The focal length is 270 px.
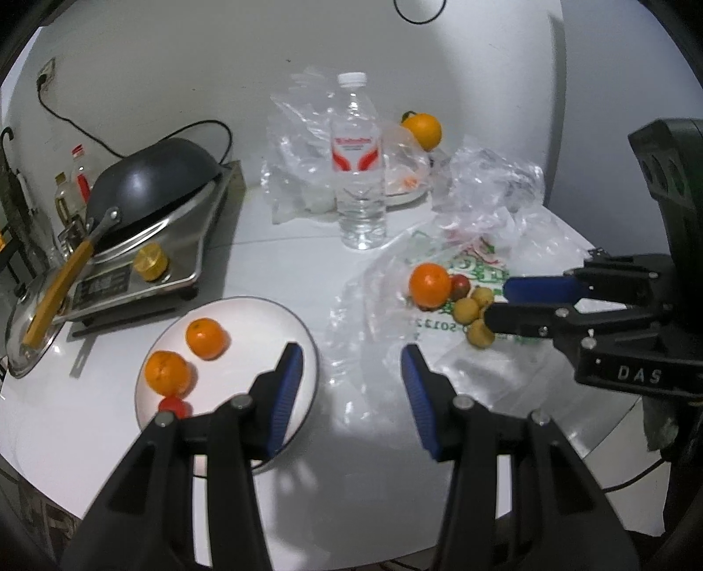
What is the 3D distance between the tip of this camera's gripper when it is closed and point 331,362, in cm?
10.4

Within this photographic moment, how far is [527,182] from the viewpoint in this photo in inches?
10.68

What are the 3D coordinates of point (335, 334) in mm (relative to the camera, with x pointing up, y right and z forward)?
(-47, -13, 244)

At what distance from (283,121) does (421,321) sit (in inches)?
13.52

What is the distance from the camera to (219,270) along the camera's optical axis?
352 millimetres

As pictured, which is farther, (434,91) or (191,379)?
(434,91)

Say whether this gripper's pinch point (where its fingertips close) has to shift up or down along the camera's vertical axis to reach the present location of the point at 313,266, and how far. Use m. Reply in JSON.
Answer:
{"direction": "up", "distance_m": 0.056}

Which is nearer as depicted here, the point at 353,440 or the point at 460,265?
the point at 353,440

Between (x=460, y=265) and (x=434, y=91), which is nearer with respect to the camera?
(x=460, y=265)

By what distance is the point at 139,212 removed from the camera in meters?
0.301

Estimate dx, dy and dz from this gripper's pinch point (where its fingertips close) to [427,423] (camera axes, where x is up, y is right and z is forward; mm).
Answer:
(-10, 25, -55)

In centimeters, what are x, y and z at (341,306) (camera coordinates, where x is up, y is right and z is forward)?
(-2.2, -0.8, 26.2)

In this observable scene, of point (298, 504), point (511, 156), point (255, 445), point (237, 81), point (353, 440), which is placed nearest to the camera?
point (255, 445)

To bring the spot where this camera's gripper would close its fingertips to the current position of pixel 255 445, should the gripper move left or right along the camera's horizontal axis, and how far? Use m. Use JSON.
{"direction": "left", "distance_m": 0.025}

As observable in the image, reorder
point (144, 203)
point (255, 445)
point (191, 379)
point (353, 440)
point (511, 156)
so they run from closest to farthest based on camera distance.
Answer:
1. point (255, 445)
2. point (353, 440)
3. point (191, 379)
4. point (511, 156)
5. point (144, 203)

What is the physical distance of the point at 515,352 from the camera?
0.217 m

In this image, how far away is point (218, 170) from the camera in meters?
0.438

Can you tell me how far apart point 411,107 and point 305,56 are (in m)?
0.290

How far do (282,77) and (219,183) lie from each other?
30.4cm

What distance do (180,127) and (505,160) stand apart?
0.667 meters

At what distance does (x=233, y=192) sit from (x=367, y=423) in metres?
0.593

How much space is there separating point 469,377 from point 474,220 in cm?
17.9

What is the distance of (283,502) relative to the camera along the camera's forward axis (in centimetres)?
14.0

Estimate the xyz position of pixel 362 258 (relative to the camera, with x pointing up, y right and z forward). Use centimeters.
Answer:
(3.3, 1.7, 34.9)

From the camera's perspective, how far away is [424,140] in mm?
510

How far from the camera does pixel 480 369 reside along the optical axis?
0.211 meters

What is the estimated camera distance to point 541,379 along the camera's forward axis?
0.189 metres
